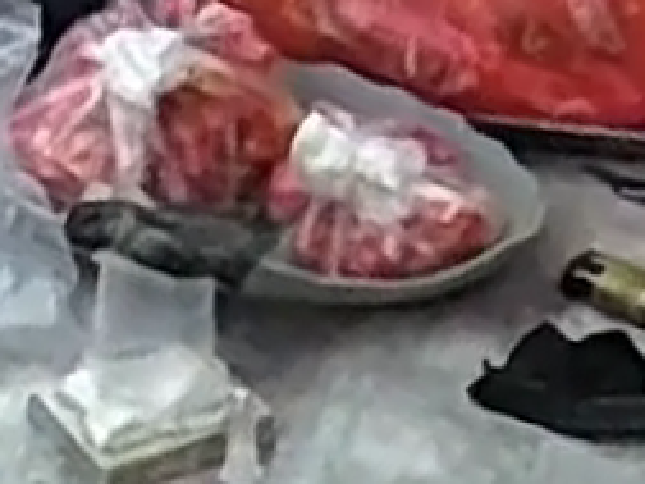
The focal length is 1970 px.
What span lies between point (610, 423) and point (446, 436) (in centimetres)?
4.4

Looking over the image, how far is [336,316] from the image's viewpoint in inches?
22.01

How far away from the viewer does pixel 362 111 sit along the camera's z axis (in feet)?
2.044

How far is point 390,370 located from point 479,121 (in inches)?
4.64

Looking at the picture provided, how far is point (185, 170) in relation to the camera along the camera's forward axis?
1.890 ft

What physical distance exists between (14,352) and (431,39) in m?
0.179

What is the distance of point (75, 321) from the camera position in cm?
54.2

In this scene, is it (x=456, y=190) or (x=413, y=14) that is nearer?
(x=456, y=190)

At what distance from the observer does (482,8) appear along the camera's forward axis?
0.633m

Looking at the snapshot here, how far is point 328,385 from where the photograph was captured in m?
0.534

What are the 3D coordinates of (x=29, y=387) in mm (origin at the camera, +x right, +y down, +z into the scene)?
(-77, 38, 527)

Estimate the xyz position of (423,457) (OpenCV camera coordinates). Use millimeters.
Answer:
(26, 56, 513)

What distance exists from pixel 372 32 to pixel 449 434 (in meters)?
0.163

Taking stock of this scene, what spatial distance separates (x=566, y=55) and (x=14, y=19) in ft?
0.595

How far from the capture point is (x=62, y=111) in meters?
0.574

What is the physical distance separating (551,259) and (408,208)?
54mm

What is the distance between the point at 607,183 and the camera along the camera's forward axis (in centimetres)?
64.1

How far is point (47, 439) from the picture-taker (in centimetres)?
50.1

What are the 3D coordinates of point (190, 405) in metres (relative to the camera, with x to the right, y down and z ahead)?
(-0.033, 0.042, 0.509)

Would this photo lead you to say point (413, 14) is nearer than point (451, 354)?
No
